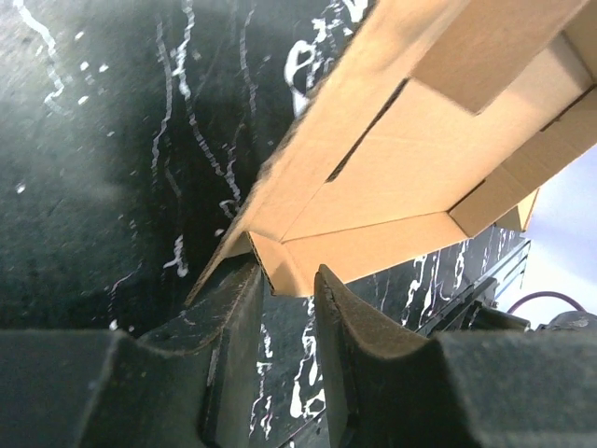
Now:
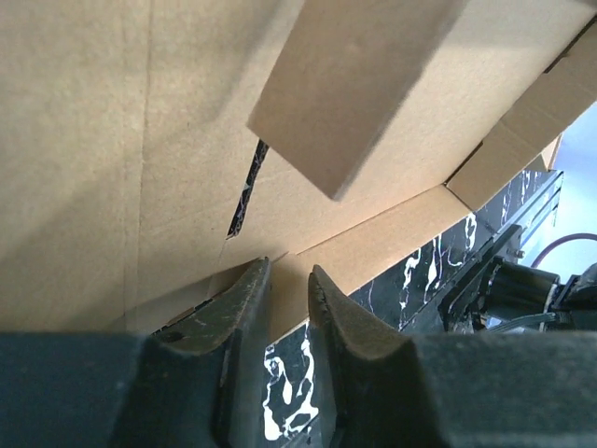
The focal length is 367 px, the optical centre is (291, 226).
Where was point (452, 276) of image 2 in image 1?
[441, 309]
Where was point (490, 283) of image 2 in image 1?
[470, 324]
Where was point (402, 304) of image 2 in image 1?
[403, 321]
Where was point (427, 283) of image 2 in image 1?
[423, 308]
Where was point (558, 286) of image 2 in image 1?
[529, 329]
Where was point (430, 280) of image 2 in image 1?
[425, 306]
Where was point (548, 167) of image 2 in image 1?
[524, 227]
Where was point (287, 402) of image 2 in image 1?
[311, 384]
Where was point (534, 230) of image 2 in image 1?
[505, 288]
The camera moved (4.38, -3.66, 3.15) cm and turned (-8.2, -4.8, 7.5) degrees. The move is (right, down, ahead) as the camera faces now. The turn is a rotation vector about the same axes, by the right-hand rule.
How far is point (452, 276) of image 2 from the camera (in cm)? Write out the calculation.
In image 1: (441, 309)
Lens distortion: small
Corrected for the turn = (441, 309) rotated by (8.2, 4.8, -7.5) degrees = (481, 235)
Disparity in y = 235 - 276 = -41 px
Pixels from centre = 235 - 226 = 9 px
Depth = (focal length · move down - pixels from centre · move ahead) / disparity = (367 · (-3.66) - 9 · 3.15) / (-41) = (-1343.22 - 28.35) / (-41) = -1371.57 / (-41) = 33.5 cm
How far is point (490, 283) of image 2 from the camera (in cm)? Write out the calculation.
In image 1: (470, 324)
Lens distortion: small
Corrected for the turn = (470, 324) rotated by (8.2, 4.8, -7.5) degrees = (513, 246)
Disparity in y = 246 - 283 = -37 px
Pixels from centre = 246 - 226 = 20 px
Depth = (focal length · move down - pixels from centre · move ahead) / disparity = (367 · (-3.66) - 20 · 3.15) / (-37) = (-1343.22 - 63) / (-37) = -1406.22 / (-37) = 38.0 cm
